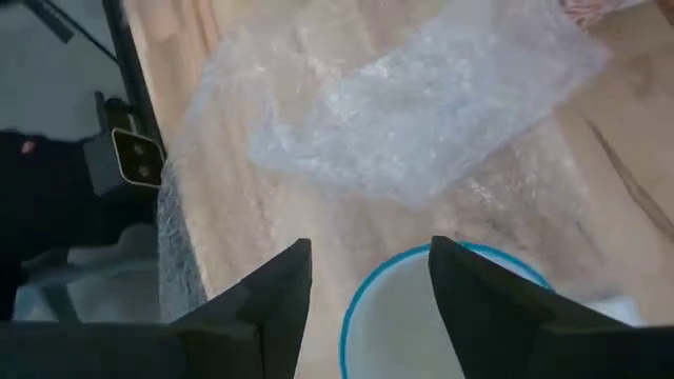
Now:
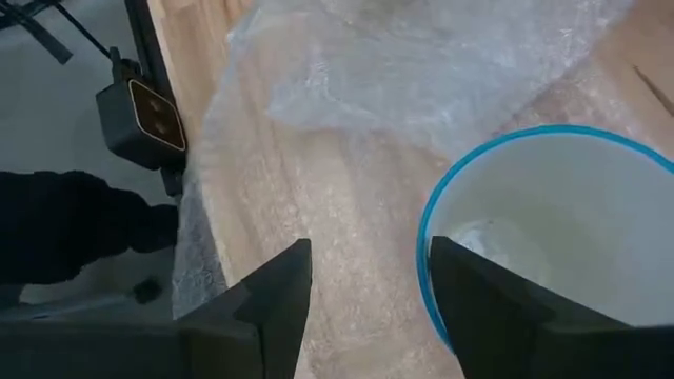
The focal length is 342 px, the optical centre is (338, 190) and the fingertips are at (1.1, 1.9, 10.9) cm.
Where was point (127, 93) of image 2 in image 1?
[111, 143]
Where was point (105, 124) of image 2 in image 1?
[93, 172]
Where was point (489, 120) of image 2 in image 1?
[447, 174]
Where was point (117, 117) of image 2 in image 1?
[102, 166]
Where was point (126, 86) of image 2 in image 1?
[110, 137]
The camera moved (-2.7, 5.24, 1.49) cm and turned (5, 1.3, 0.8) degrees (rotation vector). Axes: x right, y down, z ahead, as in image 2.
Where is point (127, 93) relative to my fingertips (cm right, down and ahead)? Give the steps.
Same point in image 1: (111, 143)
Lens distortion: small
With the camera's turn undone = (111, 143) rotated by (-5, -1.3, -0.8) degrees = (101, 176)
Disparity in y = 176 - 93 = 83 px
Pixels from centre = 176 - 190 = -14 px
Depth = (focal length * move down - pixels from centre * move ahead) / disparity = (342 * 5.24 - (-14) * 1.49) / 83 = (1792.08 - (-20.86)) / 83 = 1812.94 / 83 = 21.8 cm
Right of the camera: about -13.6 cm
Down from the camera: about -6.3 cm
From the fingertips = (right, down, depth) - fingertips = (-13.6, -6.3, 21.8) - (1.1, 1.9, 10.9) = (-14.7, -8.2, 10.9) cm
Between the fingers? no
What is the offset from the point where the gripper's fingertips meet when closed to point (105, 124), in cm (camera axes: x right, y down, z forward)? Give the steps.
Same point in image 1: (93, 172)
Lens distortion: small
With the camera's turn undone = (93, 172) rotated by (-5, -1.3, -0.8) degrees = (81, 205)
Disparity in y = 205 - 124 = 81 px
Pixels from centre = 205 - 190 = 15 px
Depth = (focal length * move down - pixels from centre * move ahead) / disparity = (342 * 5.24 - 15 * 1.49) / 81 = (1792.08 - 22.35) / 81 = 1769.73 / 81 = 21.8 cm
Right of the camera: about -15.0 cm
Down from the camera: about -4.3 cm
From the fingertips = (right, down, depth) - fingertips = (-15.0, -4.3, 21.8) - (1.1, 1.9, 10.9) = (-16.1, -6.2, 10.9) cm
Between the fingers? no
